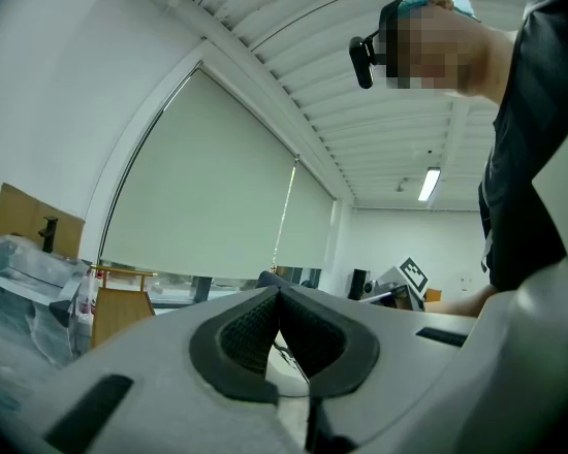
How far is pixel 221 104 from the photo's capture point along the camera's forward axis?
122.9cm

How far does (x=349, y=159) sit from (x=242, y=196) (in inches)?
86.88

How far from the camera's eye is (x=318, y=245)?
10.198 feet

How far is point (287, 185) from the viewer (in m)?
2.192

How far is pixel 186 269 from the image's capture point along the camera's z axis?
1.151 meters

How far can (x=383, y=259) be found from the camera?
3.486 m

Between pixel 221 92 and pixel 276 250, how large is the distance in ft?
6.532

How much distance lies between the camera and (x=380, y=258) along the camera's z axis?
11.555 feet

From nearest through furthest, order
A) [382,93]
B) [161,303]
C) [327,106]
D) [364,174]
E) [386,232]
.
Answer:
[161,303], [382,93], [327,106], [364,174], [386,232]

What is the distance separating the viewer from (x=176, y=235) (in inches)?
42.32

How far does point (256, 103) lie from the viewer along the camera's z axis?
146.4cm

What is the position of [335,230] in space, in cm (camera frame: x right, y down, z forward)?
(118.4, 9.4, 354.5)

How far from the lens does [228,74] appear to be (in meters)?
1.100

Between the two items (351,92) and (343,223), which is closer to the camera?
(351,92)

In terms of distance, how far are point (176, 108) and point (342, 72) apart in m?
1.719

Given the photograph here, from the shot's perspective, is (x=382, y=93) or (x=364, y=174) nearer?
(x=382, y=93)

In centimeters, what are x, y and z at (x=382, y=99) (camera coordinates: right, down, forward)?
(120.6, -147.6, 132.5)

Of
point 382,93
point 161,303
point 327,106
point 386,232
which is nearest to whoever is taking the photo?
point 161,303

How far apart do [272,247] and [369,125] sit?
216.8cm

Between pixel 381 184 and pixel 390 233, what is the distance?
1.328 meters

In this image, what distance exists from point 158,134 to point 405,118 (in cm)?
271.4

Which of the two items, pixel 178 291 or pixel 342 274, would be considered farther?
pixel 342 274

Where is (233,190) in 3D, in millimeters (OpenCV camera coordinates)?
(-503, -365, 1481)
